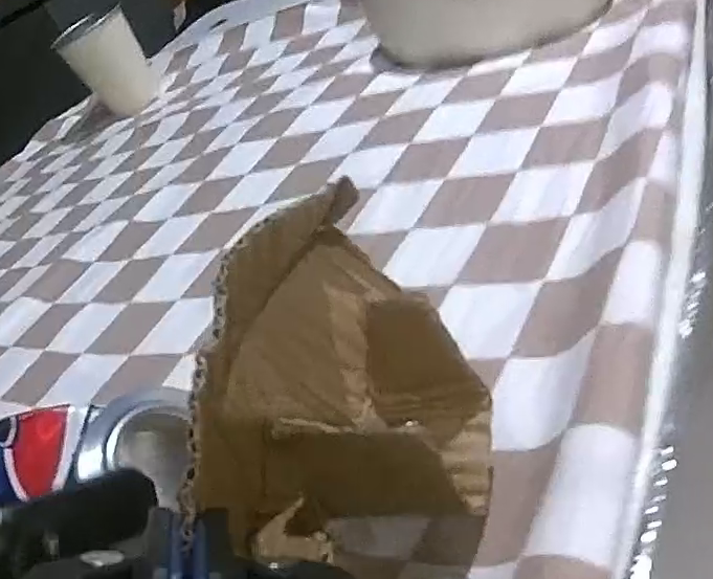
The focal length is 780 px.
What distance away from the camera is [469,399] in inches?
6.44

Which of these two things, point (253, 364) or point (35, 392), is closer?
point (253, 364)

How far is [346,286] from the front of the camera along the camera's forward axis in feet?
0.535

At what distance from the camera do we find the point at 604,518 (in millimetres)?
179

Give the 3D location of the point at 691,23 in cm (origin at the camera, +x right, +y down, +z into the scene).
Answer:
(19.4, -14.8, 39.4)

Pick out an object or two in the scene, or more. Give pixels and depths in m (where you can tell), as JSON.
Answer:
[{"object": "white cup", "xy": [108, 57], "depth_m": 0.703}, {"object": "can", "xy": [20, 457]}]

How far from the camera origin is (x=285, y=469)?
14.7cm

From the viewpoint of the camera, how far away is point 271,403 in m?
0.151

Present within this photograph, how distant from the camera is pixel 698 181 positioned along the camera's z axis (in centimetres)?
29.1

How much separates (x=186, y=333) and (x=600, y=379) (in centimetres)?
20.3

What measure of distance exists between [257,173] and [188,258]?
3.23 inches

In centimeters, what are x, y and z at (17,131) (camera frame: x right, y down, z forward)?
(-78.3, -38.4, 168.5)

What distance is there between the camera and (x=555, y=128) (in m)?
0.366

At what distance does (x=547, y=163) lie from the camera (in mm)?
344

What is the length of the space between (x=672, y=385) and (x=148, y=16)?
1.682 meters

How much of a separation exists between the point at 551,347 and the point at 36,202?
1.747ft

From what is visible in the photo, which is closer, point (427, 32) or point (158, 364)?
point (158, 364)

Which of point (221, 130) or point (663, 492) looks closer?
point (663, 492)
